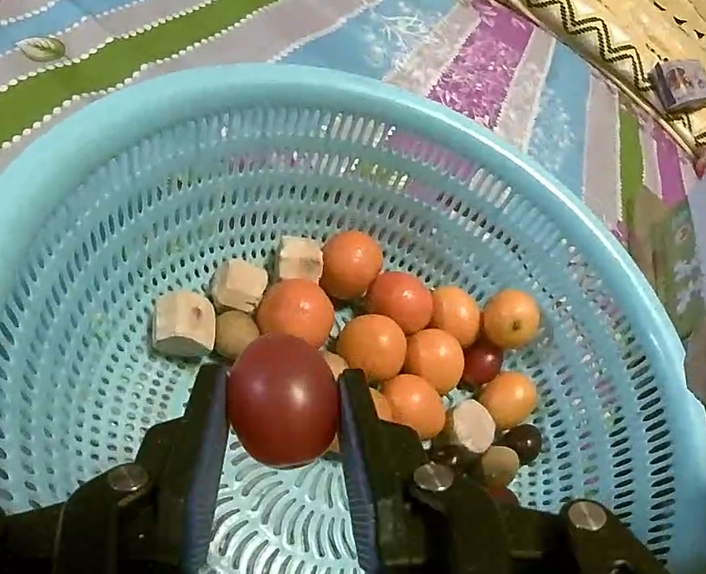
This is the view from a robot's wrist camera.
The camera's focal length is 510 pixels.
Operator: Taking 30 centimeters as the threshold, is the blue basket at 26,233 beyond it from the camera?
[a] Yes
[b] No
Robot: b
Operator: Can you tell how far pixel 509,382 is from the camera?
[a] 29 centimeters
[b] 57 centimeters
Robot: a
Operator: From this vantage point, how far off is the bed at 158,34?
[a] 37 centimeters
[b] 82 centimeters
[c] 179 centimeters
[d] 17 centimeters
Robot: a
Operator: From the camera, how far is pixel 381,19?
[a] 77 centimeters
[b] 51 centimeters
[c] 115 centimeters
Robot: b
